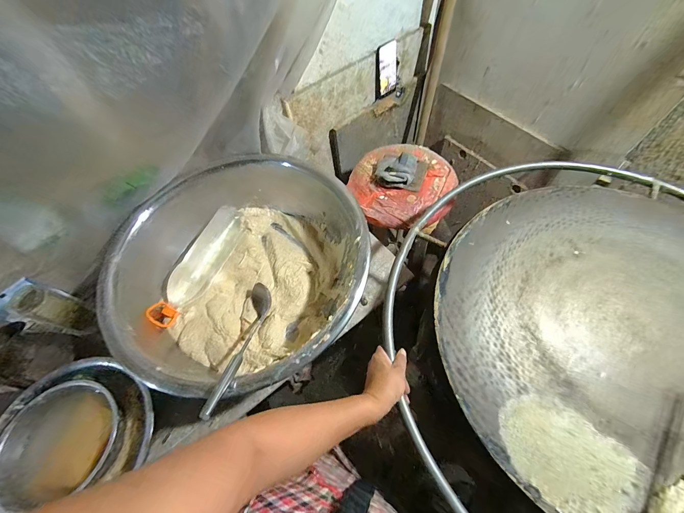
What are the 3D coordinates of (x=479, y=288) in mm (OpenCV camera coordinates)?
(261, 61, 569)

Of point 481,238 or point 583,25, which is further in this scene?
point 583,25

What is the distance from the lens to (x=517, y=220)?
25.02 inches

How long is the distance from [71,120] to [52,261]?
14.63 inches

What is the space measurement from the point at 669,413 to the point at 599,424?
10.8 centimetres

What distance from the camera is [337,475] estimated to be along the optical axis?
1.648ft

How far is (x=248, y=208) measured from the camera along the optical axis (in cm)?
90.7

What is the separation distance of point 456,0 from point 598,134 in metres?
0.57

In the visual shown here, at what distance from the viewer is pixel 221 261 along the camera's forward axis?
0.84m

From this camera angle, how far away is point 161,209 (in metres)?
0.79

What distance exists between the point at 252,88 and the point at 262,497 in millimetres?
802

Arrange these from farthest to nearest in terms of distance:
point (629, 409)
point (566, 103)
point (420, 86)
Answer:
point (420, 86) > point (566, 103) > point (629, 409)

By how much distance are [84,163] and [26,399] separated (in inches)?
20.81

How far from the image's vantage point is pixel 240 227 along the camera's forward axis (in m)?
0.87

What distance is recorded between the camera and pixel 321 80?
87.9cm

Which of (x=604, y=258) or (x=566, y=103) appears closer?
(x=604, y=258)

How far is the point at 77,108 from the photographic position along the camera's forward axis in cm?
60.6

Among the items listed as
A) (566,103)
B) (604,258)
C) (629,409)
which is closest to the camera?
(629,409)

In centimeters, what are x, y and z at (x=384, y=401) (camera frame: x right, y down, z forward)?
(6.5, 22.5, 46.4)

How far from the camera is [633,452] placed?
1.401 ft

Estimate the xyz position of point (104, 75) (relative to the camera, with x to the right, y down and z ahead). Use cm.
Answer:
(-45.4, -34.6, 57.1)

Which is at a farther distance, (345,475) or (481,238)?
(481,238)

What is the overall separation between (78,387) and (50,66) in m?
0.63
